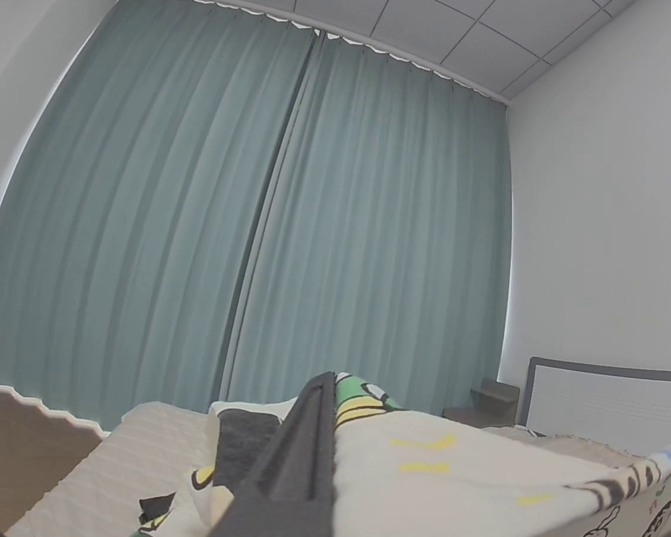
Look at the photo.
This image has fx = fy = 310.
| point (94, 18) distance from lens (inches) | 52.5 |
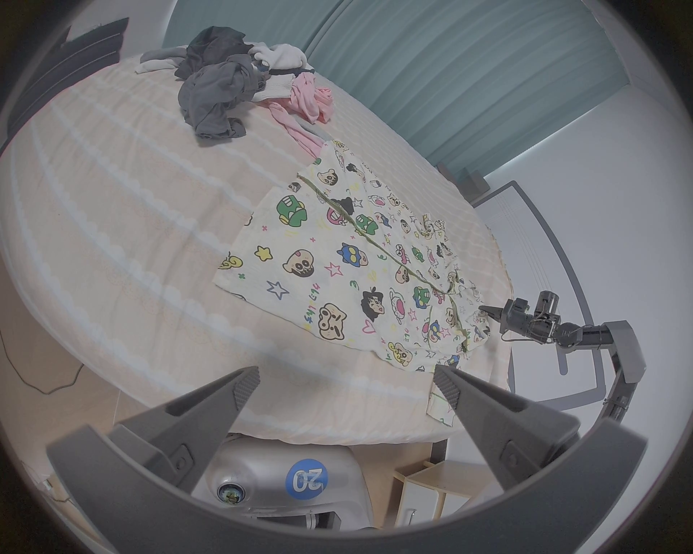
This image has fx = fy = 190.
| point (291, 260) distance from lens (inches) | 9.4 |
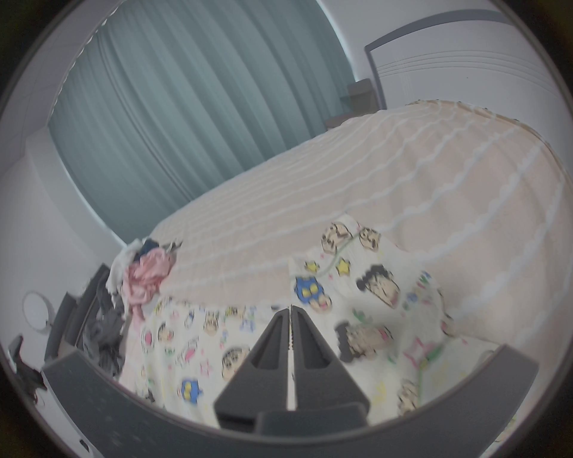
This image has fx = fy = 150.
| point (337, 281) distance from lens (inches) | 7.2 |
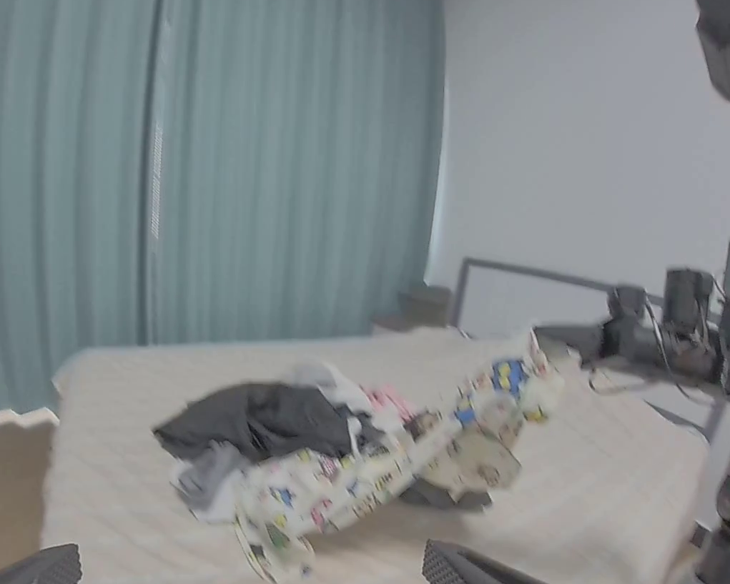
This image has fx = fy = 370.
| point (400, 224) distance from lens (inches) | 91.2 |
